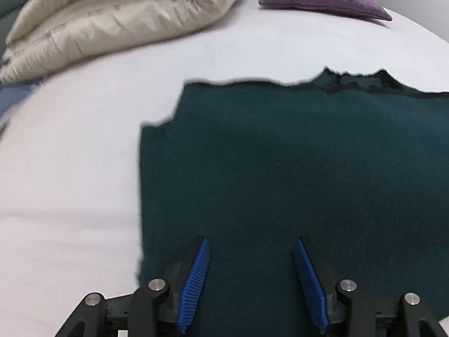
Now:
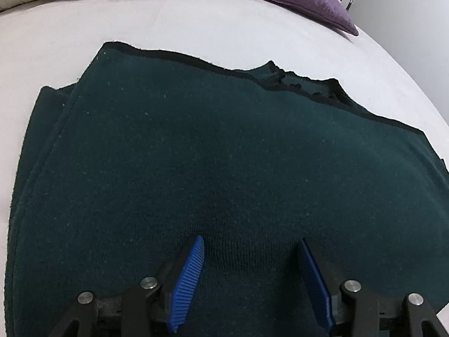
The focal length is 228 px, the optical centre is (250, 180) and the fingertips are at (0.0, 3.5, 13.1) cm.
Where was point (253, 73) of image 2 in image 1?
[316, 82]
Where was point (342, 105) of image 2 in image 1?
[395, 91]
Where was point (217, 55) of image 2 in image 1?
[278, 70]
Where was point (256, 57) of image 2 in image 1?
[310, 65]
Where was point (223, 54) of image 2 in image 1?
[282, 69]
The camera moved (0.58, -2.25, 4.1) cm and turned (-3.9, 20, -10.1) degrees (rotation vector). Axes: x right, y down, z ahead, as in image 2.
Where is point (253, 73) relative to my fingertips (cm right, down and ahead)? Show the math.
In image 1: (316, 82)
Lens distortion: too large to triangulate
Estimated depth ≈ 22.2 cm
Right of the camera ≈ 0.4 cm
Down from the camera ≈ -11.3 cm
Offset = (right, down, depth) - fingertips = (0.4, -11.3, 22.2) - (0.0, 3.5, 13.1) = (0.4, -14.8, 9.1) cm
Between the fingers? no
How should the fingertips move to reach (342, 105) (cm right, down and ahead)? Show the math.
In image 1: (395, 91)
Lens distortion: too large to triangulate
Estimated depth ≈ 23.0 cm
Right of the camera ≈ 10.2 cm
Down from the camera ≈ -8.3 cm
Offset = (right, down, depth) - fingertips = (10.2, -8.3, 23.0) - (0.0, 3.5, 13.1) = (10.2, -11.8, 9.9) cm
Between the fingers? no
